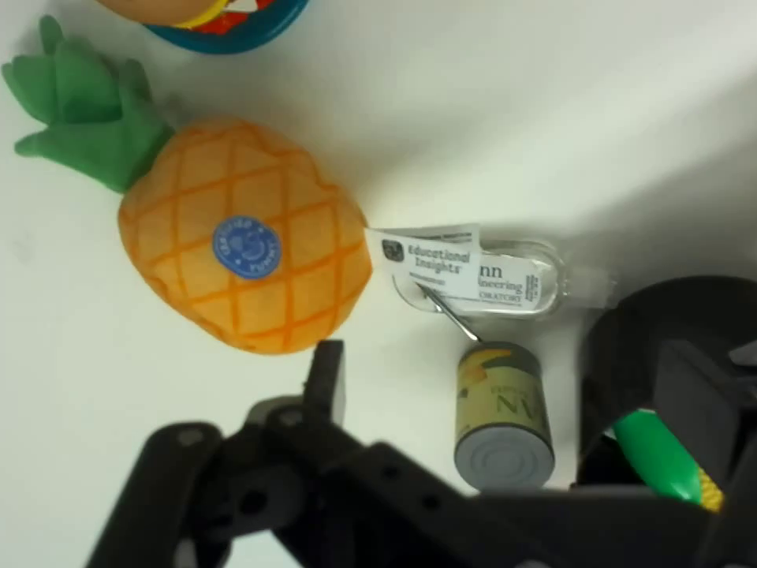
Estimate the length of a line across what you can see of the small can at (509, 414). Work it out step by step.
Real size ≈ 4.1 cm
Opposite edges: (455, 416), (547, 414)
Apparent size = √((547 - 455)² + (416 - 414)²) = 92 px
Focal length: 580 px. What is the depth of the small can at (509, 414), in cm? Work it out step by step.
Distance = focal length × real size / apparent size = 580 × 4.1 / 92 = 25.8 cm
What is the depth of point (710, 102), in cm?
23.0
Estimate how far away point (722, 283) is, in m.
0.254
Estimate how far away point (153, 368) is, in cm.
34.4
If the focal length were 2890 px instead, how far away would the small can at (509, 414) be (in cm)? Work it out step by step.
Distance = focal length × real size / apparent size = 2890 × 4.1 / 92 = 128.8 cm
